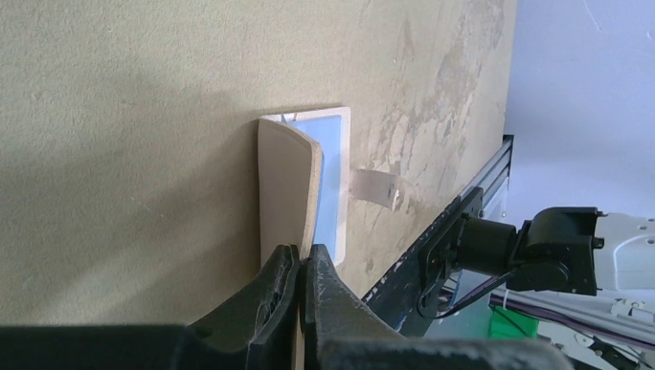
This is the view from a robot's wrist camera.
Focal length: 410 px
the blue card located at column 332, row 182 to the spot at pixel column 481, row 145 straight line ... 14.5 inches
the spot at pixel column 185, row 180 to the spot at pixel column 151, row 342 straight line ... 5.6 inches
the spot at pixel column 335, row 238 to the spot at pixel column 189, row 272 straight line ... 4.5 inches
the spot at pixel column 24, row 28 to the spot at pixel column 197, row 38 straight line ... 2.3 inches
